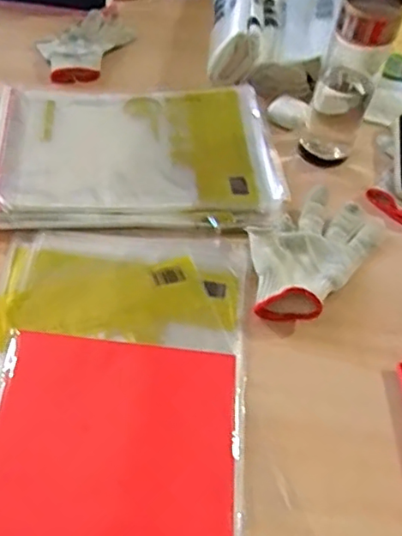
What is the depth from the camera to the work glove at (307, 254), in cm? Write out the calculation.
Opposite edges: (354, 203), (257, 316)
True size across the view ~ 15.9 cm
Apparent size = sqrt((354 - 257)**2 + (316 - 203)**2) = 149 px
Focal length ~ 570 px
Distance = focal length * true size / apparent size = 570 * 15.9 / 149 = 60.8 cm
